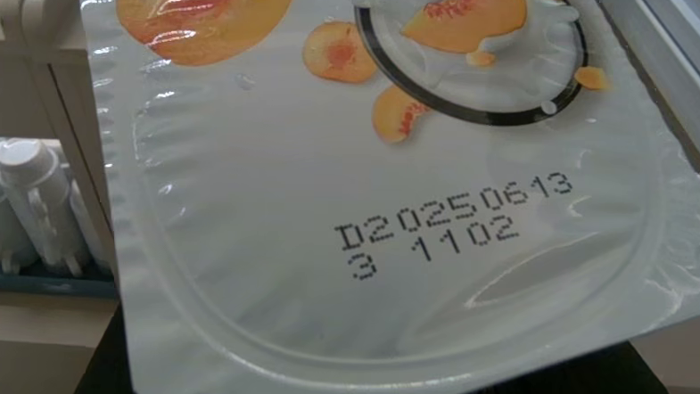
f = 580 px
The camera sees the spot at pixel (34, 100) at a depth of 16.3 inches.
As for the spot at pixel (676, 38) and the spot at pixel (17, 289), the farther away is the spot at pixel (17, 289).
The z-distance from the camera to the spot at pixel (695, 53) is 11.9 inches.
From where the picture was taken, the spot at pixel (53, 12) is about 14.5 inches away.
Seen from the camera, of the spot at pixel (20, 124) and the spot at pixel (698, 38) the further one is the spot at pixel (20, 124).
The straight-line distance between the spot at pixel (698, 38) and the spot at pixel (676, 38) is 0.7 inches.
